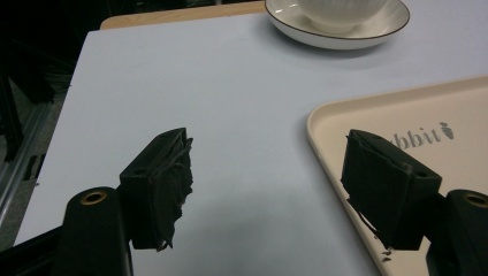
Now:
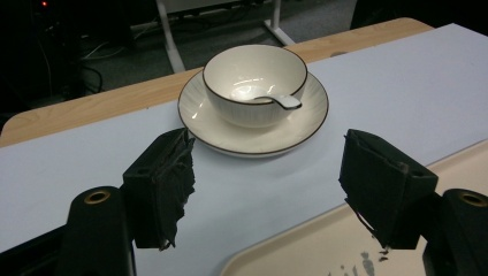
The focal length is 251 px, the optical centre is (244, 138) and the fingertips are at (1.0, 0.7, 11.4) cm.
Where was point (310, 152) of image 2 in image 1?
[386, 55]
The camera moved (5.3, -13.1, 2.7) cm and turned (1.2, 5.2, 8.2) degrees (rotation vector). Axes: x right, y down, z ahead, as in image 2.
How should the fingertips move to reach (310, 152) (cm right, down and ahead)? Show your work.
In image 1: (386, 55)
Lens distortion: small
Corrected for the turn = (386, 55) rotated by (-1.2, -5.2, -8.2) degrees = (345, 47)
Shift in y = 47 − 152 = -105 px
Pixels from centre = 47 − 138 = -91 px
Depth = (focal length × move down − pixels from centre × move ahead) / shift = (251 × (-13.1) − (-91) × 2.7) / (-105) = (-3288.1 − (-245.7)) / (-105) = -3042.4 / (-105) = 29.0 cm
Right of the camera = (x − centre x) × depth / focal length = (310 − 244) × 29.0 / 251 = 7.6 cm
Down from the camera = (y − centre y) × depth / focal length = (152 − 138) × 29.0 / 251 = 1.6 cm
Offset = (right, down, depth) − fingertips = (7.6, 1.6, 29.0) − (1.0, 0.7, 11.4) = (6.6, 0.9, 17.6) cm
Between the fingers? no
